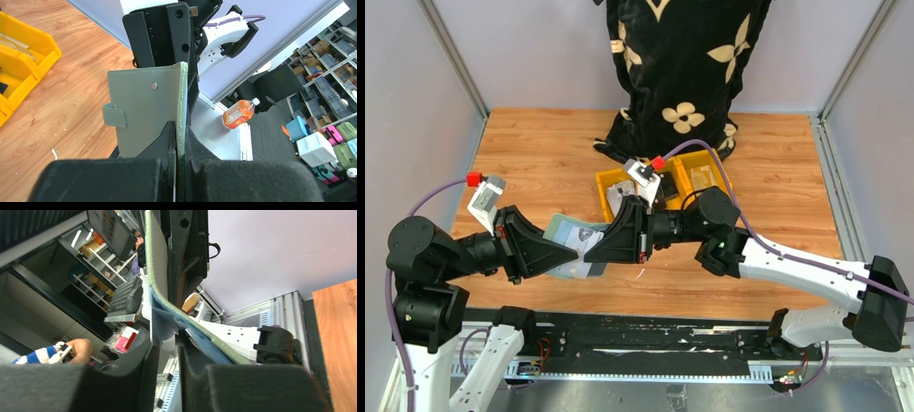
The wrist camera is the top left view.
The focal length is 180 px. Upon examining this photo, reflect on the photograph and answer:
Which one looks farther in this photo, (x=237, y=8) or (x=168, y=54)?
(x=237, y=8)

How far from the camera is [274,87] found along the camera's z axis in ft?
7.945

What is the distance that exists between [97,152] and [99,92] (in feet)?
0.701

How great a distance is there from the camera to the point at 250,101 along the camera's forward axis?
86.7 cm

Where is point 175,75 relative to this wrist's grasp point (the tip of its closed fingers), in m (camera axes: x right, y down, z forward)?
(-0.003, -0.038, -0.016)

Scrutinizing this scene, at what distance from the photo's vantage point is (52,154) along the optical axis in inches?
16.97

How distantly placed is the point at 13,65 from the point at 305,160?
3.912 m

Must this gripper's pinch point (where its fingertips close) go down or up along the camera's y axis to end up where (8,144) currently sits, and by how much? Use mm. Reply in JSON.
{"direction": "down", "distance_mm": 72}

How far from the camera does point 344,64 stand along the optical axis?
4.034 meters

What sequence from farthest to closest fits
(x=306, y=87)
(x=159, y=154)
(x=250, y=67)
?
(x=306, y=87) → (x=250, y=67) → (x=159, y=154)

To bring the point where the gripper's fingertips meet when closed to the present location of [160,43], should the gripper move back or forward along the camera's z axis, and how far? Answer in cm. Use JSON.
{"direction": "forward", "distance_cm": 3.1}

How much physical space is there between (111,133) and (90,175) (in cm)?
56.1

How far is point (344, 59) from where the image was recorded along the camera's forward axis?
4.148 metres

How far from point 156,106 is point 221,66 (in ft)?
2.505

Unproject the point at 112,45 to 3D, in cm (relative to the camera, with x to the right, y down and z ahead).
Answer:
(-30.0, -25.1, 78.7)

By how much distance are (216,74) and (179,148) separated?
0.834 m

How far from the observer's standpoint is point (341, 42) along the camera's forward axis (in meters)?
4.412

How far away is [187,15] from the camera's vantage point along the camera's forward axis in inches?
6.74

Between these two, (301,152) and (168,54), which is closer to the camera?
(168,54)

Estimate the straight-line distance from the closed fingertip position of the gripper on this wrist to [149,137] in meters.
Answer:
0.036

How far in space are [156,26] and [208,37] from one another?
8.42 inches

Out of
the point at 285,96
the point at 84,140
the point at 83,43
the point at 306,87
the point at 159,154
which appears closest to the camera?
the point at 159,154

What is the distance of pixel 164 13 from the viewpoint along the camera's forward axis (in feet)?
0.567

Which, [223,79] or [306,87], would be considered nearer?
[223,79]

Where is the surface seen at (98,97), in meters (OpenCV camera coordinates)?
(-0.274, -0.018, 0.596)

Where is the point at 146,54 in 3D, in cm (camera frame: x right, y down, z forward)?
(-3.4, -4.7, 17.7)

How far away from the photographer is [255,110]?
2462 mm
